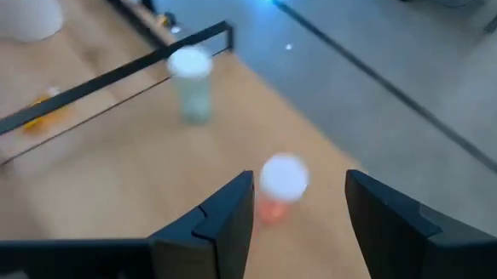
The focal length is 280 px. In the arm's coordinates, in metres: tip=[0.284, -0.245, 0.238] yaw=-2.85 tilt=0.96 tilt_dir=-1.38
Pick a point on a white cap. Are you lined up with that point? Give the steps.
White cap: at (285, 173)
Where the gripper would land if lowered straight down: (271, 241)
Error right in the image ~ -0.001 m
Error up in the image ~ 0.021 m
Image right, in the arm's axes = (cos(yaw), sin(yaw)) = (cos(-2.85), sin(-2.85)) = (-0.958, -0.287)
Image up, in the arm's axes = (-sin(yaw), cos(yaw)) = (0.287, -0.958)
Move = error right * image right + error up * image up = -0.001 * (-0.958, -0.287) + 0.021 * (0.287, -0.958) = (0.007, -0.020) m
Goal = tip + move = (0.284, -0.245) + (0.007, -0.020) = (0.291, -0.265) m
Length of the move = sqrt(0.007**2 + (-0.020)**2) = 0.021 m
Lined up (within 0.02 m)? 0.021 >= 0.02, so no
